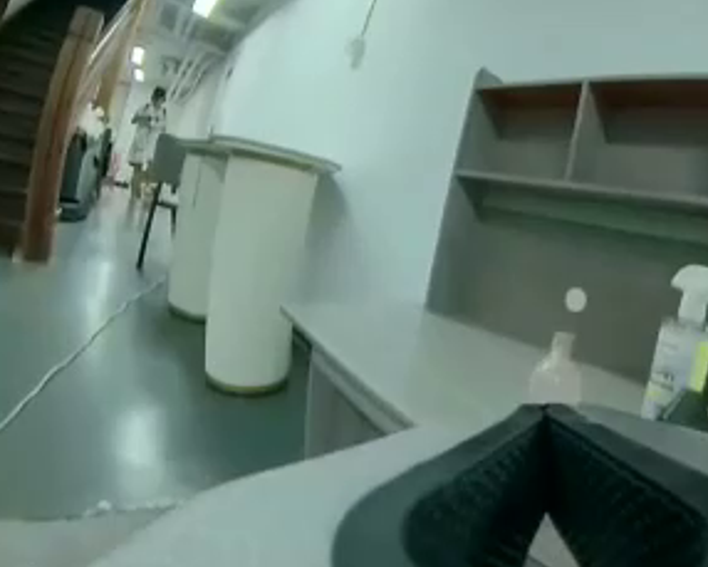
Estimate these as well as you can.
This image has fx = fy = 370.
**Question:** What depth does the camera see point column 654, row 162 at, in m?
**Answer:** It's about 0.514 m away.

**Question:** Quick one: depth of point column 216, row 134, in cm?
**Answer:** 108.0 cm, roughly.

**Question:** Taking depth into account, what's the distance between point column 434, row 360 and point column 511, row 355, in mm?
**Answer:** roughly 161 mm

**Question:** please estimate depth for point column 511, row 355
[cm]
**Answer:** 65.6 cm, roughly.

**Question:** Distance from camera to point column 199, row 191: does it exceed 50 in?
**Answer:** yes

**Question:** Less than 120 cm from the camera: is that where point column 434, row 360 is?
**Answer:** yes

